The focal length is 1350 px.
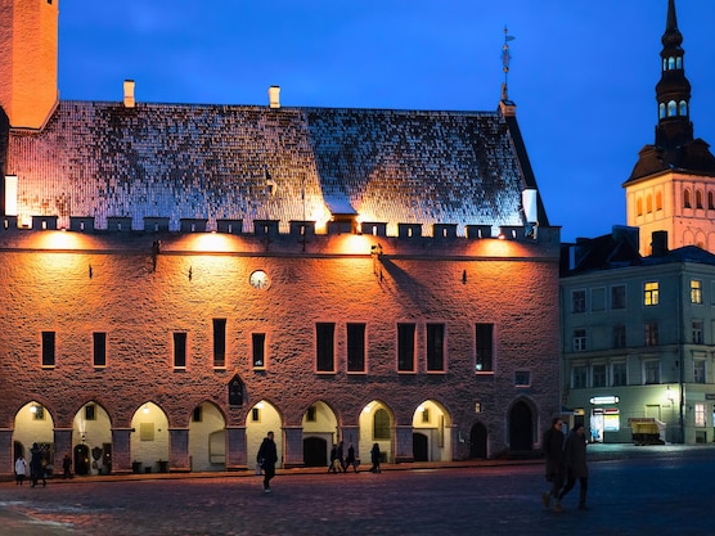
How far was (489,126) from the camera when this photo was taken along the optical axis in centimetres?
6326

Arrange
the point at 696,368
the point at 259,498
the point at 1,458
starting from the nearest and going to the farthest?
the point at 259,498 → the point at 1,458 → the point at 696,368

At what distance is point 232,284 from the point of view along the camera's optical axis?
55870 millimetres

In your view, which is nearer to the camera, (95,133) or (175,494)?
(175,494)

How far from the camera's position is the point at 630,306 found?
258 feet

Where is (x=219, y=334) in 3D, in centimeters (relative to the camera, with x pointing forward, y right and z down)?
(5578, -573, 277)

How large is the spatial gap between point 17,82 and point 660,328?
3848 centimetres

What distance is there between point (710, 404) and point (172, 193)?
35051 millimetres

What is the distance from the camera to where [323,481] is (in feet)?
144

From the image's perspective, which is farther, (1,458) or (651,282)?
(651,282)

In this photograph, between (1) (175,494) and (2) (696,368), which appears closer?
(1) (175,494)

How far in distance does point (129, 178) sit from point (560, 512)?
3603cm

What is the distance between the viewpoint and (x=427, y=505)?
29.3 m

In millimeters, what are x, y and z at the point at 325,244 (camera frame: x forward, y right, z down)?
(56999, -1334, -980)

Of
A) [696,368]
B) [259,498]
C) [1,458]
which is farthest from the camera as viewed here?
[696,368]

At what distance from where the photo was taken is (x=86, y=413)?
55396 mm

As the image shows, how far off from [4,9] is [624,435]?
4208cm

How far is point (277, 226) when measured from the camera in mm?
56591

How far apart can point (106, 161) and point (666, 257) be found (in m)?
35.9

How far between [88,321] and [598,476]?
2331cm

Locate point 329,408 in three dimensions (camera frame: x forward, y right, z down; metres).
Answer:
(56.69, -1.16, 5.90)

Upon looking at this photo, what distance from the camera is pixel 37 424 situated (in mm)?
54925

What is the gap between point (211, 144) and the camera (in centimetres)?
5981
